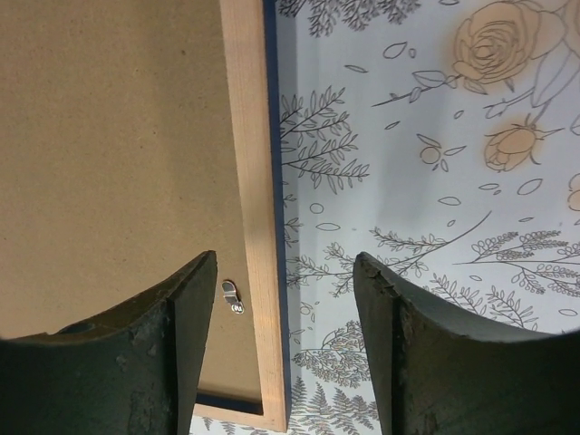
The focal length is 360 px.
What's the distance to point (493, 234) from the camera position?
a: 285 millimetres
b: 158 millimetres
c: 512 millimetres
d: 920 millimetres
b
What's the distance to point (201, 339) from the camera position?
a: 259 millimetres
b: 127 millimetres
b
What's the distance to point (378, 188) from the camera position?
a: 159 millimetres
b: 253 millimetres
a
What's the distance to point (207, 161) from the camera position?
a: 164 millimetres
b: 286 millimetres
a
What's the distance to point (404, 164) from the camera position?
a: 70 millimetres
b: 151 millimetres
c: 15 millimetres
d: 32 millimetres
b
What's the distance to point (127, 389) from the camera position?
a: 68 millimetres
b: 32 millimetres
a
